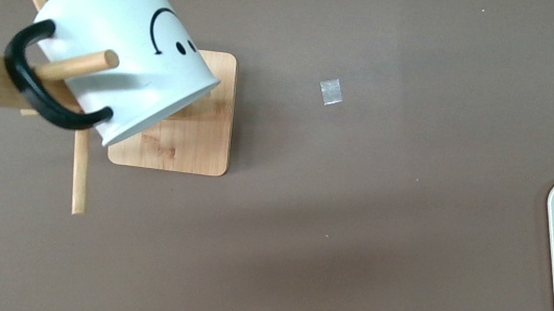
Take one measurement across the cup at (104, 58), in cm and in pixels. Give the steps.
Actual size: about 10.4 cm
Opposite edges: (32, 105), (176, 14)
Size in the image = sqrt((176 - 32)^2 + (105 - 14)^2) = 170 px
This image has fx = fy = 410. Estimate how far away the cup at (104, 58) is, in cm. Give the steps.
Depth = focal length * actual size / size in the image = 410 * 10.4 / 170 = 25.1 cm
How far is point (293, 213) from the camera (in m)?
0.55
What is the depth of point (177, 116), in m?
0.53
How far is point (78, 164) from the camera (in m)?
0.31
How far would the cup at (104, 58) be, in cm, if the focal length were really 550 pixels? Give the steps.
Depth = focal length * actual size / size in the image = 550 * 10.4 / 170 = 33.6 cm
